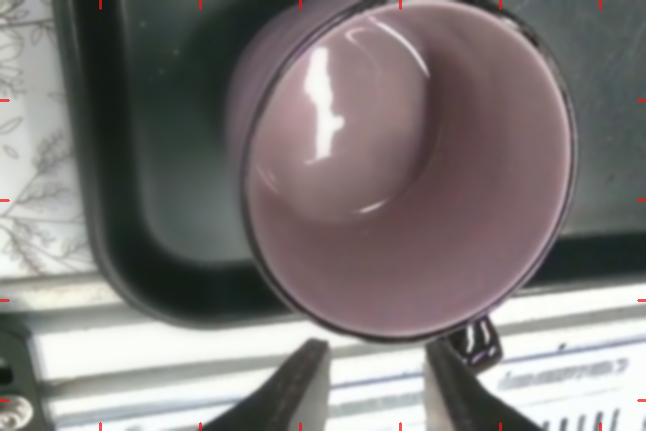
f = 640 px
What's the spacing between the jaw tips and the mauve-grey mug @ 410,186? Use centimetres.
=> ~10.7cm.
